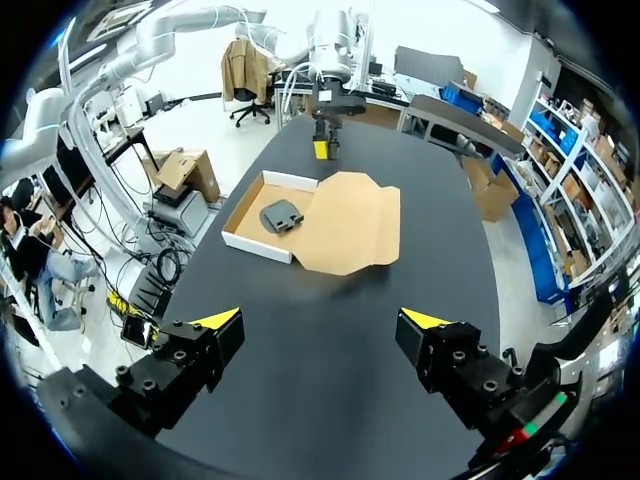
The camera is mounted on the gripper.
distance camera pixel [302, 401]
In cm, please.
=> Maybe 25.3 cm.
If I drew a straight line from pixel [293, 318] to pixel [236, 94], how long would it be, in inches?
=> About 95.3 in.
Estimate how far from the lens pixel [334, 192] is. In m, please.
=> Somewhere near 0.445 m.
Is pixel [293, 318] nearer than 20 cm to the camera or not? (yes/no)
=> no
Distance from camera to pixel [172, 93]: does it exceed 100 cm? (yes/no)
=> yes
